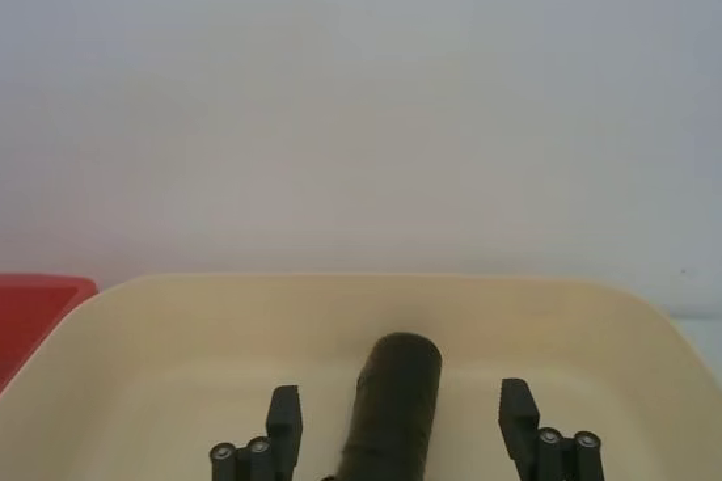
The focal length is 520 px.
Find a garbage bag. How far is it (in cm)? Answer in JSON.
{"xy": [393, 362], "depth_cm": 30.8}
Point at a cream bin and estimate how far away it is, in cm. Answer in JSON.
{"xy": [153, 362], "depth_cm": 34.2}
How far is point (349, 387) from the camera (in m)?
0.353
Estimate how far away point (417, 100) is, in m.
0.327
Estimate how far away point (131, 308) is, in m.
0.320
